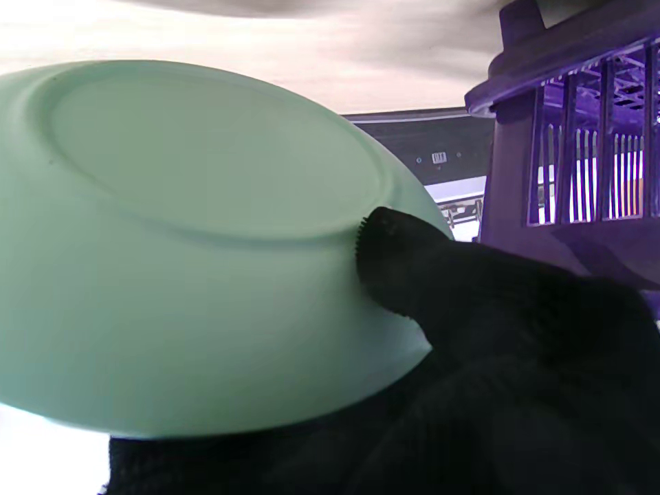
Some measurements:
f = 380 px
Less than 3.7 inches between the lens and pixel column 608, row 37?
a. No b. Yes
a. No
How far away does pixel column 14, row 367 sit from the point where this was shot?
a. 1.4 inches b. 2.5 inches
b. 2.5 inches
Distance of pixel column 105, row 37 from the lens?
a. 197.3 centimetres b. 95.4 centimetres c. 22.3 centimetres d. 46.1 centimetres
c. 22.3 centimetres
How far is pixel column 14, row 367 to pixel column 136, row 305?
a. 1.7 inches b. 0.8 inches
b. 0.8 inches
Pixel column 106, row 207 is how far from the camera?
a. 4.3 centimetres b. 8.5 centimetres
b. 8.5 centimetres
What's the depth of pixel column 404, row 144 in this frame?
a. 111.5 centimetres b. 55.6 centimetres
b. 55.6 centimetres
